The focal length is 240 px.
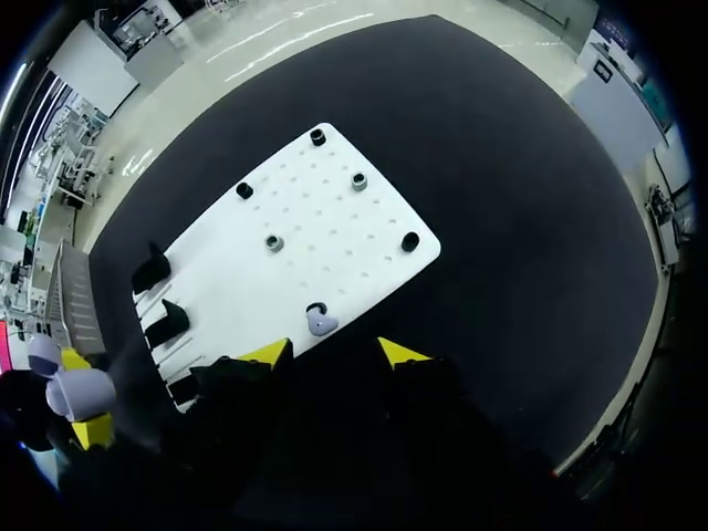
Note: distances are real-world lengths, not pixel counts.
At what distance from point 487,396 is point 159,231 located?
0.366m

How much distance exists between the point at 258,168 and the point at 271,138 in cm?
4.2

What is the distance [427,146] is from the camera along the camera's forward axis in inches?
7.22

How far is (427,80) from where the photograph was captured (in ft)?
0.666

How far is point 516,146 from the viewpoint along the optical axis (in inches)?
6.73

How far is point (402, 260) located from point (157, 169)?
0.343 metres

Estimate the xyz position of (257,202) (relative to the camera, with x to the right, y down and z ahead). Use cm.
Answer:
(-7.2, -4.8, 19.0)

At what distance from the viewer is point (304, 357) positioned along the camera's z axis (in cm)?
16.2

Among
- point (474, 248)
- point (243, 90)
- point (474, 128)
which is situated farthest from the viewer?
point (243, 90)

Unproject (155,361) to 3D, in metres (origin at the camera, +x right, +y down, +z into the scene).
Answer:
(-0.203, 0.113, 0.177)

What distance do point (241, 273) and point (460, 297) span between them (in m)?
0.171

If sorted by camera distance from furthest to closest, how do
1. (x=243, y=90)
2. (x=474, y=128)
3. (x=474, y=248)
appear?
(x=243, y=90), (x=474, y=128), (x=474, y=248)

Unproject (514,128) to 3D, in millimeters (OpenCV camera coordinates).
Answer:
(193, -144, 175)

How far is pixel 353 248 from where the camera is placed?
0.169m

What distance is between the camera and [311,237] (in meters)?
0.176

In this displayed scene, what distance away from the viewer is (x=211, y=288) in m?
0.181

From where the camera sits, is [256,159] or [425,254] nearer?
[425,254]

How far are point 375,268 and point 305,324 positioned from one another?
6.4 cm

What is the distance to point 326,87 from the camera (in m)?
0.218

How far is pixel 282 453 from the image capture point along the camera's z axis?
146mm

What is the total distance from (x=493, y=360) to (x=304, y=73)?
14.61 inches

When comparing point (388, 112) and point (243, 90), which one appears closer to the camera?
point (388, 112)

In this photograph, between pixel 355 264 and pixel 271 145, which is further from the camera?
pixel 271 145
